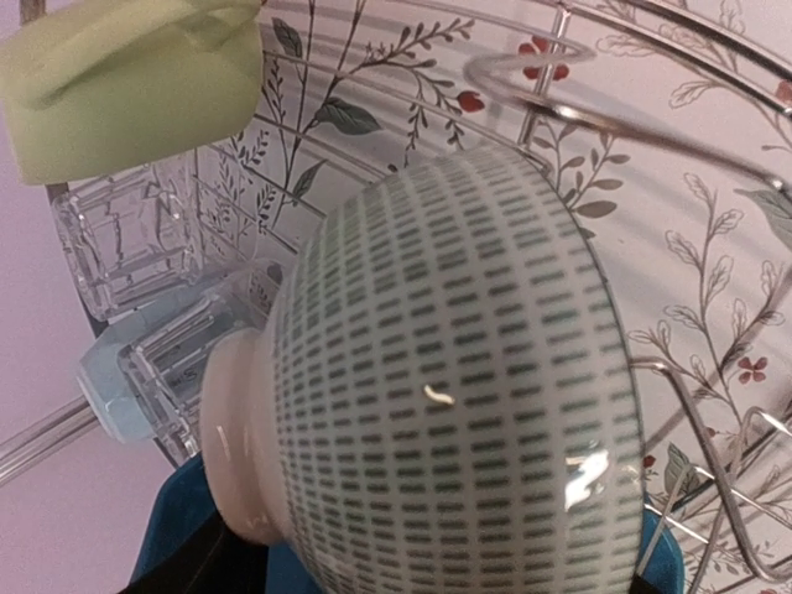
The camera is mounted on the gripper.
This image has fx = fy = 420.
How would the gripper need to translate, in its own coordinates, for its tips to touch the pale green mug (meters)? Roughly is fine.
left: 0.09 m / up: 0.10 m / forward: 0.06 m
